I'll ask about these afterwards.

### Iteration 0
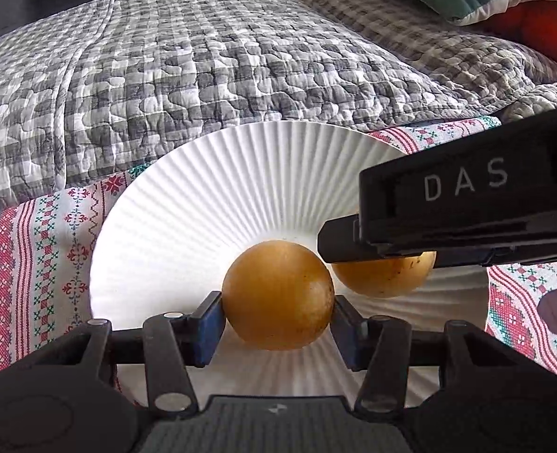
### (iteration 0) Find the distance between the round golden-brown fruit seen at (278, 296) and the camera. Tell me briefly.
It's roughly 0.12m from the lens.

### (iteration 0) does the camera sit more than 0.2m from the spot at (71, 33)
yes


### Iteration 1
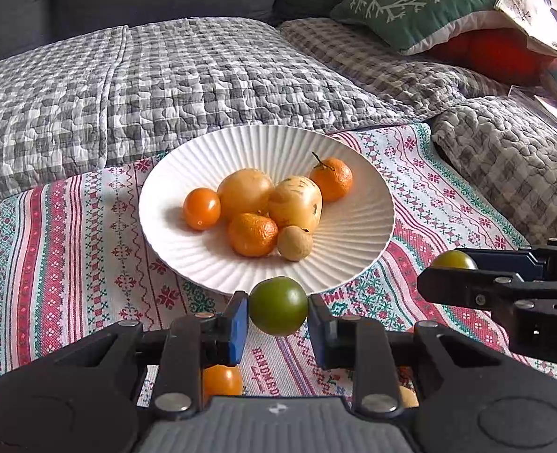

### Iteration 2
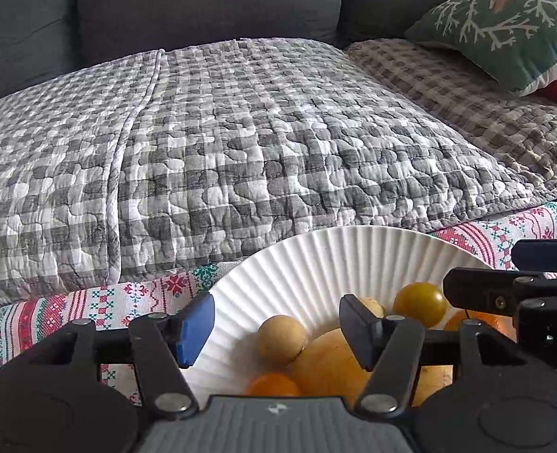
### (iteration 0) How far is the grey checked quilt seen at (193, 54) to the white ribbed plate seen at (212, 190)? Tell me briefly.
It's about 0.15m.

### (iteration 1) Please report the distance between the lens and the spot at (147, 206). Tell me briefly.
Around 0.27m.

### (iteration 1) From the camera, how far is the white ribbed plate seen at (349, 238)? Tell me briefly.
That's 0.28m.

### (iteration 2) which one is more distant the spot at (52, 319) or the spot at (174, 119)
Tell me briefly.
The spot at (174, 119) is further.

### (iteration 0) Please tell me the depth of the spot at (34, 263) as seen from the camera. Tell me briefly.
Roughly 0.20m from the viewpoint.

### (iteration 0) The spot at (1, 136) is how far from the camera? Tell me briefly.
0.22m, roughly.

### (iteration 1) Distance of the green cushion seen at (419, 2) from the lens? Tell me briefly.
That's 0.47m.

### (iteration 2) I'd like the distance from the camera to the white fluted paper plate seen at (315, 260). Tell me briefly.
0.22m, roughly.

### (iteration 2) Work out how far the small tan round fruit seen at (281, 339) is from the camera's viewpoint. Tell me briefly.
Its depth is about 0.18m.

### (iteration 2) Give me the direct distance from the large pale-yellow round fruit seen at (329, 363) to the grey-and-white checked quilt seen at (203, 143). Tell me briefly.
Around 0.21m, point to point.

